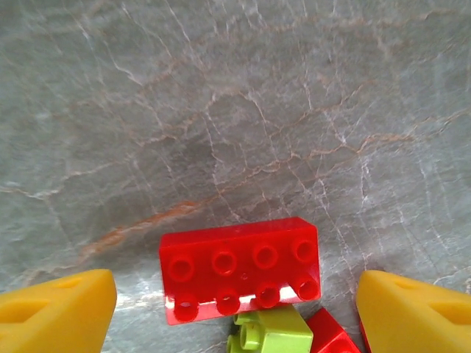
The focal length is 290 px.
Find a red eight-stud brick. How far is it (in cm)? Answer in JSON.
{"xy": [239, 268], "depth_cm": 11.3}
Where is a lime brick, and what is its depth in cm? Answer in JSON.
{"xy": [273, 332], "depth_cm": 10.5}
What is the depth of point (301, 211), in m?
0.14
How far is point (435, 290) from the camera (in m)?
0.08
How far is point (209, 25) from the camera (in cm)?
12.3
